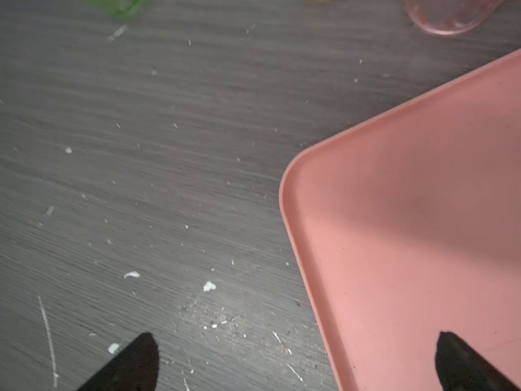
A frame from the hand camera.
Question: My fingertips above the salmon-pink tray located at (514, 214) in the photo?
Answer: no

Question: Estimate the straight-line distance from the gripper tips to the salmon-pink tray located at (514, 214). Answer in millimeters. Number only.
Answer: 163

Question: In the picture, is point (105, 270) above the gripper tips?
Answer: yes

